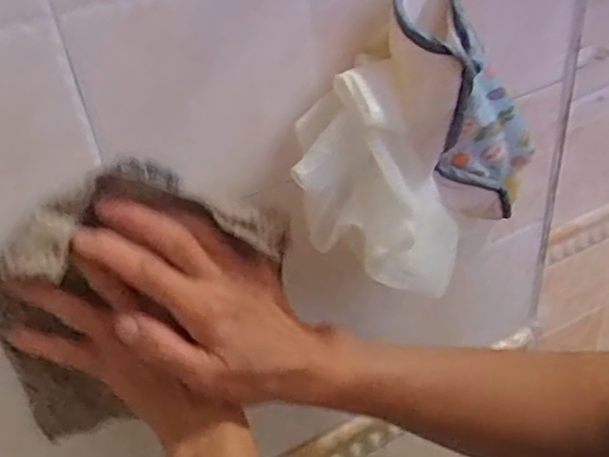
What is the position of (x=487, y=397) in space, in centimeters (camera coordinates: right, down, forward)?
(11.9, 11.0, 40.9)

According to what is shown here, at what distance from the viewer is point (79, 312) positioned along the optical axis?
39.0cm

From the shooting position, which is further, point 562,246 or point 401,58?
point 562,246

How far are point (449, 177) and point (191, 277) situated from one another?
0.196 m

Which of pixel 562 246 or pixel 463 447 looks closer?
pixel 463 447

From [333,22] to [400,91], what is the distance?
66 millimetres

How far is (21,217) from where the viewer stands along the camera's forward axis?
36.4 cm

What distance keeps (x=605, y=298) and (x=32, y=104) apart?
37.25 inches

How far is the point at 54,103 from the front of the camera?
1.169 feet

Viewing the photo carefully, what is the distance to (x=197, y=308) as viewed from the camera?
0.369 metres

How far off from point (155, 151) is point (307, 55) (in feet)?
0.378

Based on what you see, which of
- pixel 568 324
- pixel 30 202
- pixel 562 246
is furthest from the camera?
pixel 568 324

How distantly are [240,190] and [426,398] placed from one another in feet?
0.603

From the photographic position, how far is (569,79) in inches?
21.67

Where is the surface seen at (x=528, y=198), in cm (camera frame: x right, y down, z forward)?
(21.8, -2.9, 61.3)

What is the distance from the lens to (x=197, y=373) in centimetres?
37.1

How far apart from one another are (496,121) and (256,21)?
17.8 cm

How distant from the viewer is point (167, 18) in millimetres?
359

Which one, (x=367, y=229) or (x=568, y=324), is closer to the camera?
(x=367, y=229)

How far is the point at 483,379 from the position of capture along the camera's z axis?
40.8 centimetres

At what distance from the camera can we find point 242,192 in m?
0.431

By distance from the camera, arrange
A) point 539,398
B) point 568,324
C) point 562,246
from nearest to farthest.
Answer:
point 539,398 < point 562,246 < point 568,324

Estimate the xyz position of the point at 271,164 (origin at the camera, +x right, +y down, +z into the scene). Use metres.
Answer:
(-0.023, -0.044, 0.429)
